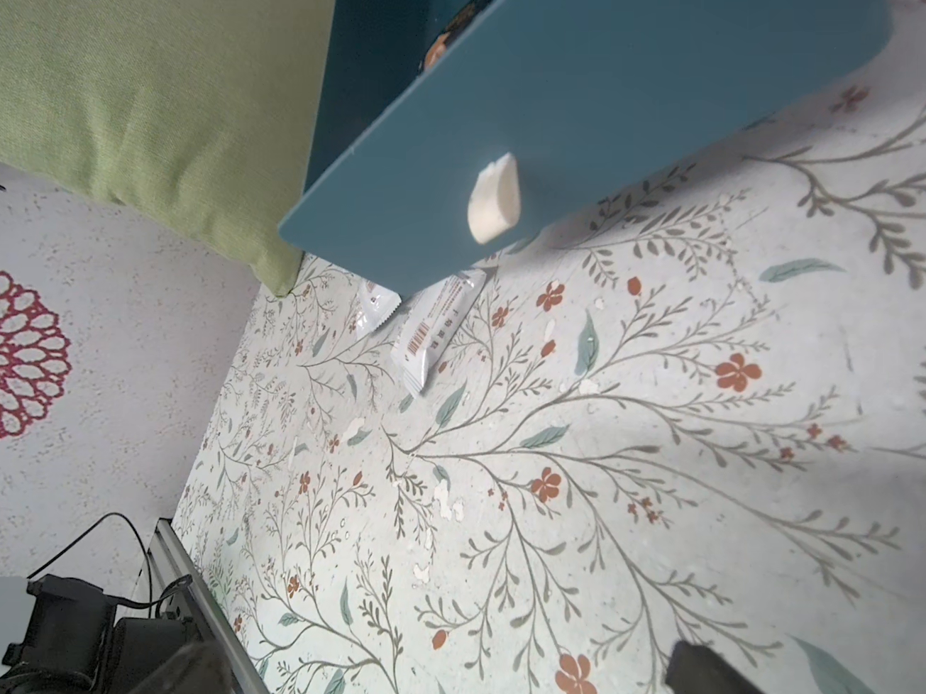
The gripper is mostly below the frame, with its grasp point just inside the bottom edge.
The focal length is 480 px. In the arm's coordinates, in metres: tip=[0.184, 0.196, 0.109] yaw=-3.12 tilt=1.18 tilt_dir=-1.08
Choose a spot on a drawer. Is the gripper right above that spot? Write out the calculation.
Drawer: pixel (591, 79)
Where the gripper would land: (681, 682)
Offset right in the picture ~ 0.053 m (as if seen from straight overhead; perspective puts the point's pixel left of the landing spot)
Offset up in the picture ~ 0.126 m
Picture right, in the arm's axes = (cos(yaw), sin(yaw)) = (cos(-3.12), sin(-3.12)) = (-1.000, -0.022)
Picture up, in the arm's axes = (-sin(yaw), cos(yaw)) = (0.022, -1.000)
Move = offset right * picture right + offset up * picture up = 0.053 * (-1.000, -0.022) + 0.126 * (0.022, -1.000) = (-0.050, -0.127) m
Goal = tip + move = (0.184, 0.196) + (-0.050, -0.127) = (0.134, 0.069) m
Length of the move = sqrt((-0.050)**2 + (-0.127)**2) = 0.136 m
Lined up (within 0.02 m)? 0.136 >= 0.02, so no
